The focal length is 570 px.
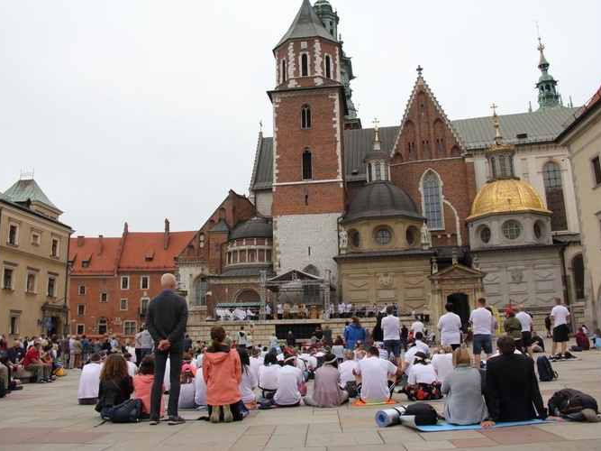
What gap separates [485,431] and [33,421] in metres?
7.18

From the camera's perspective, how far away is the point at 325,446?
684cm

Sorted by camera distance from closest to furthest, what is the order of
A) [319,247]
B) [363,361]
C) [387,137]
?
[363,361] < [319,247] < [387,137]

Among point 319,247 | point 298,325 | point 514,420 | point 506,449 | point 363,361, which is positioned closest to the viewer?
point 506,449

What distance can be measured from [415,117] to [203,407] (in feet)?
127

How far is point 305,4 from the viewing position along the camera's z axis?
48375 mm

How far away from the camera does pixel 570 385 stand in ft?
37.3

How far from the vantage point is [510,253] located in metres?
38.3

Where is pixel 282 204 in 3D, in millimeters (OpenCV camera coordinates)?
(-1320, -1554, 42061)

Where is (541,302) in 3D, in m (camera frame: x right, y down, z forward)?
(15.60, 4.99, 37.20)

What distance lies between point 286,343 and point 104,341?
8.55 meters

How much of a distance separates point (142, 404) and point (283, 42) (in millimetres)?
39920

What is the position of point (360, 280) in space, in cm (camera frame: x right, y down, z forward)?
(409, 375, 3885)

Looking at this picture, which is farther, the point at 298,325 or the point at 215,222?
the point at 215,222

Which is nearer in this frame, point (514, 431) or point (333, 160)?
point (514, 431)

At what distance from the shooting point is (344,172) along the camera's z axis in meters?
44.9

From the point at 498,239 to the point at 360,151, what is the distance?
1660cm

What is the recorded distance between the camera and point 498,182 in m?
40.9

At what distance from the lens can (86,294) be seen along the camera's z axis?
200 ft

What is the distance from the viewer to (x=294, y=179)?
1677 inches

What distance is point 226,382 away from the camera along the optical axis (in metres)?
8.77

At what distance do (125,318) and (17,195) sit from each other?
16344 mm

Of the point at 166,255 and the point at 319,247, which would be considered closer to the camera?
the point at 319,247
